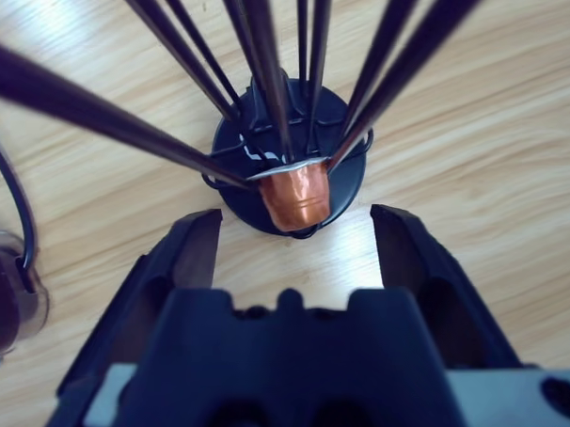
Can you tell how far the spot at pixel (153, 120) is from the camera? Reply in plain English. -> In camera coordinates, the spot at pixel (153, 120) has a depth of 8.3 in.
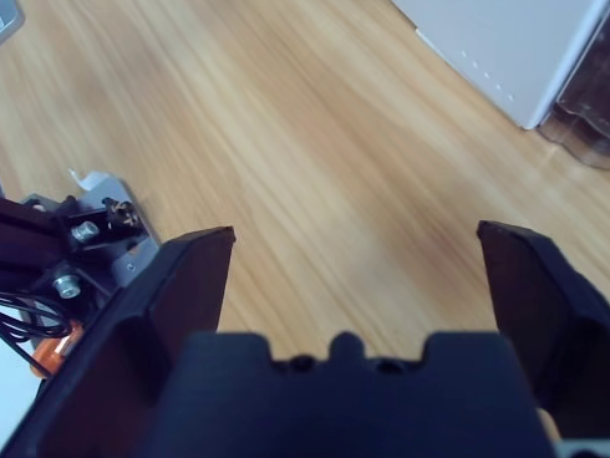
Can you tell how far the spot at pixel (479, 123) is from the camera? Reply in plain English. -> In camera coordinates, the spot at pixel (479, 123) has a depth of 10.4 in.
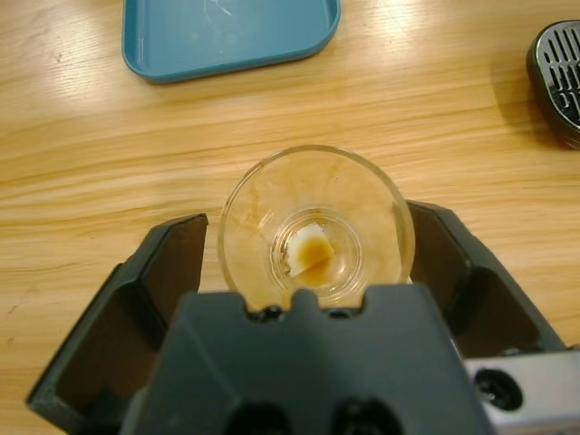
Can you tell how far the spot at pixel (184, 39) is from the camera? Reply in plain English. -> In camera coordinates, the spot at pixel (184, 39) has a depth of 8.4 in.
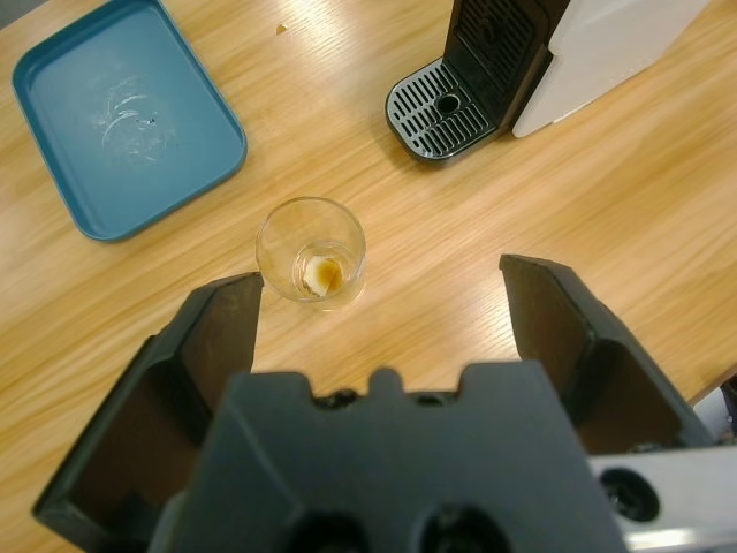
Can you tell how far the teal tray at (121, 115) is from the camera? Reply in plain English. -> In camera coordinates, the teal tray at (121, 115) has a depth of 12.7 in.
